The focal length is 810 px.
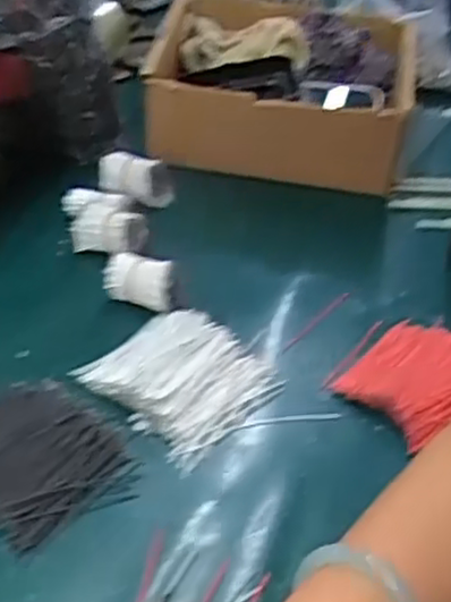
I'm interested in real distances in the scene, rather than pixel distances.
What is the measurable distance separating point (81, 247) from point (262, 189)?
0.587 ft

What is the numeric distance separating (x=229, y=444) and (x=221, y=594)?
0.102 m

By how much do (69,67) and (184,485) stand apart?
13.89 inches

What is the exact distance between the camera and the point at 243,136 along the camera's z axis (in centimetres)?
66.8

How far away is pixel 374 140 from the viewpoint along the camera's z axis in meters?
0.676

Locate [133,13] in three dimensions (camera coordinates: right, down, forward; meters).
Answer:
(-0.099, -0.307, 0.876)

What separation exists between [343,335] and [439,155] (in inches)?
11.20

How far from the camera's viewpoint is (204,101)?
0.655 meters

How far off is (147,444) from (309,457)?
101mm

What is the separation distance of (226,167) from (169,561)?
0.368 meters

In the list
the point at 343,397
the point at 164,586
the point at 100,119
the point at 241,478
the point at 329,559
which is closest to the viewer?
the point at 329,559

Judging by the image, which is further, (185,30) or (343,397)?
(185,30)

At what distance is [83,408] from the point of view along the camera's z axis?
1.653ft

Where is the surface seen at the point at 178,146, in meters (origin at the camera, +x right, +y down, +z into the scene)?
(-0.040, -0.129, 0.687)

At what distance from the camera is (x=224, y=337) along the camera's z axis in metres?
0.553

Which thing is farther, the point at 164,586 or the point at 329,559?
the point at 164,586

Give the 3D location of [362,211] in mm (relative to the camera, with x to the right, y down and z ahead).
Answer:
(115, -75, 698)

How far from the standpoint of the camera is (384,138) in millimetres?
676

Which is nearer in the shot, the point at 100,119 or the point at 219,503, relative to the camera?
the point at 219,503

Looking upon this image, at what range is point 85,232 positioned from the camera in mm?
618

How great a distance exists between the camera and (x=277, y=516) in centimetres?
46.8

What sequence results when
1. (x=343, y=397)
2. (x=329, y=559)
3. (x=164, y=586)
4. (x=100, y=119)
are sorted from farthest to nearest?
1. (x=100, y=119)
2. (x=343, y=397)
3. (x=164, y=586)
4. (x=329, y=559)

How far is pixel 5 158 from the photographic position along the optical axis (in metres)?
0.669
